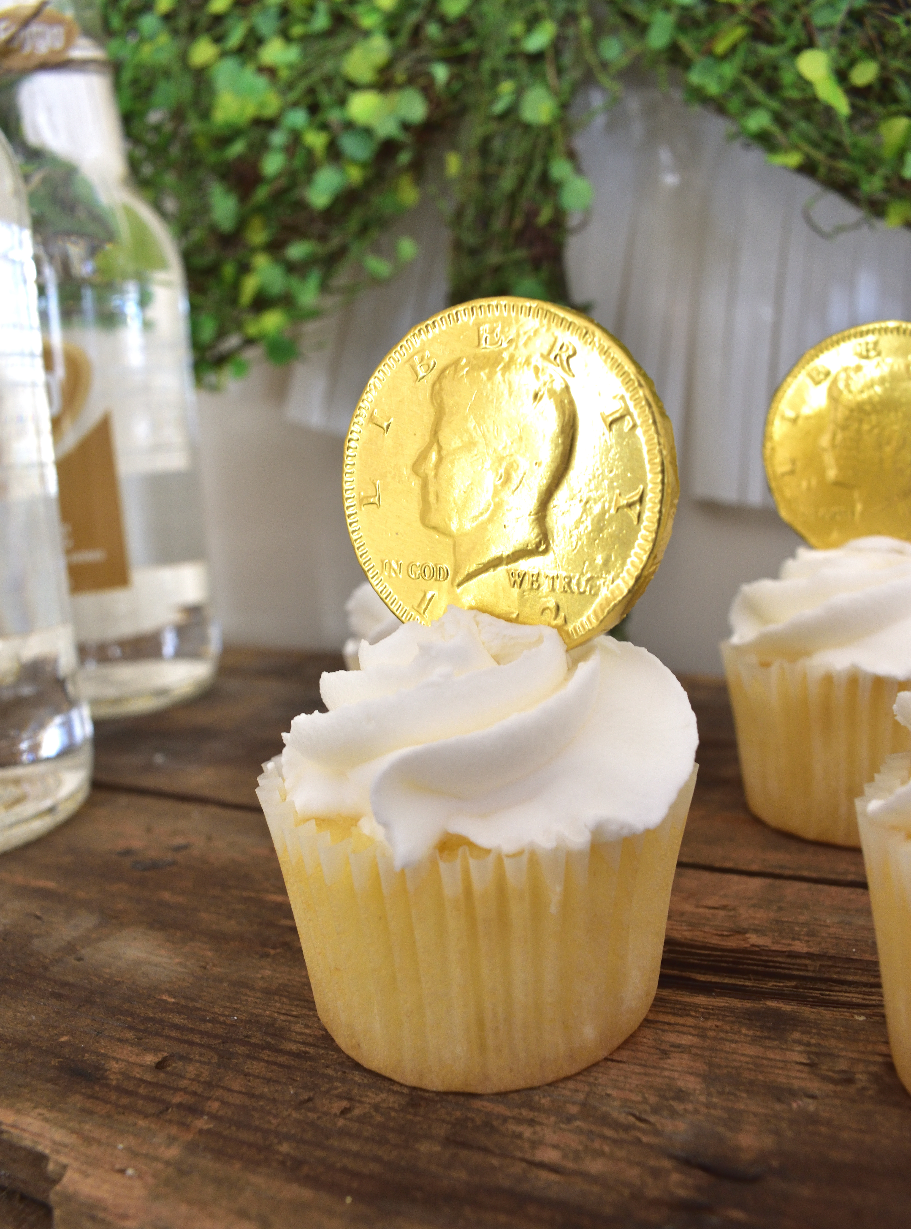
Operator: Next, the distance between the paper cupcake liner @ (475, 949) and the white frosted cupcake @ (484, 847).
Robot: Looks like 1.6 cm.
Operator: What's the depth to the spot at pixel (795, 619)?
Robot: Maybe 25.3 cm.
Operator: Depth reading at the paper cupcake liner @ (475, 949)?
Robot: The depth is 19.2 cm.
